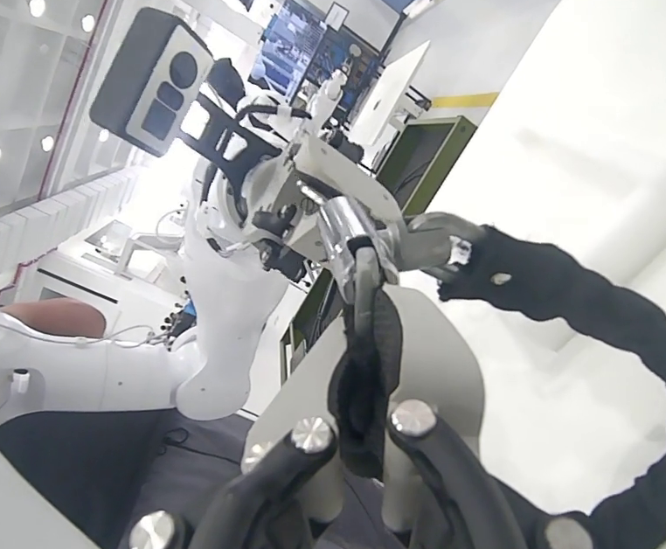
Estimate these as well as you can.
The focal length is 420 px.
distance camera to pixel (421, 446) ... 73 mm
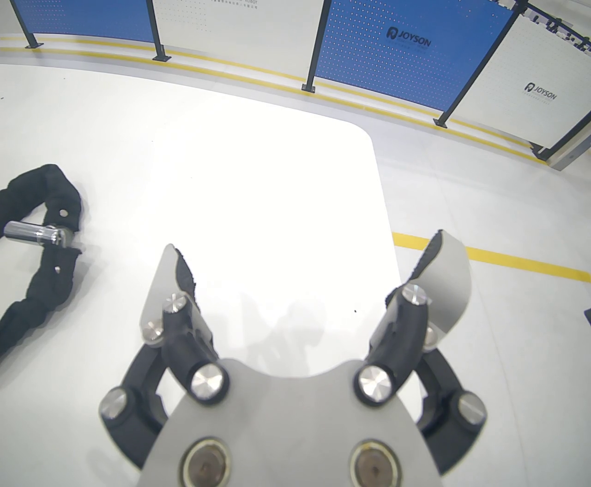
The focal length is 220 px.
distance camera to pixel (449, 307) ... 80 mm
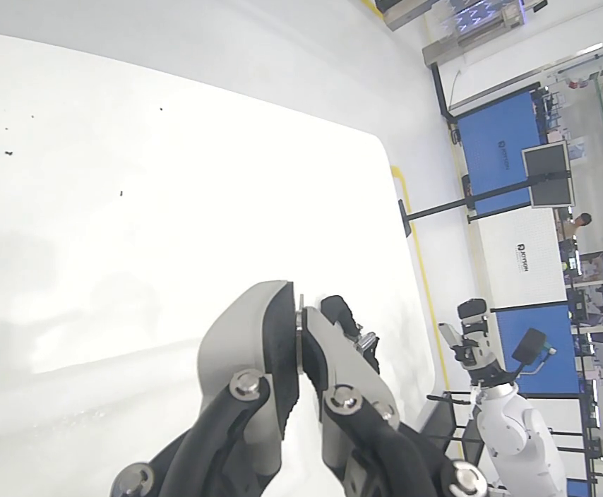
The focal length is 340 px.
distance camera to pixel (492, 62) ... 4015 mm
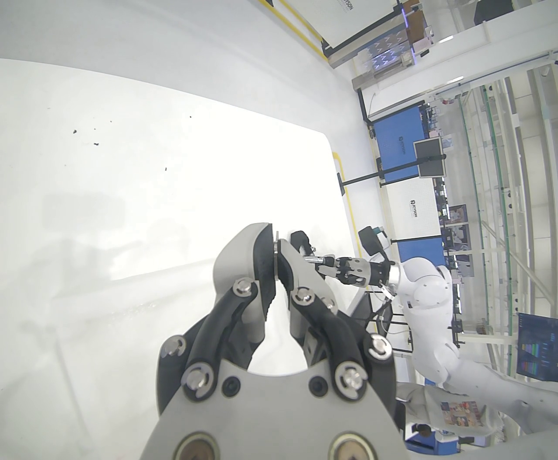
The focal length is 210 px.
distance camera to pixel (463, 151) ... 3743 mm
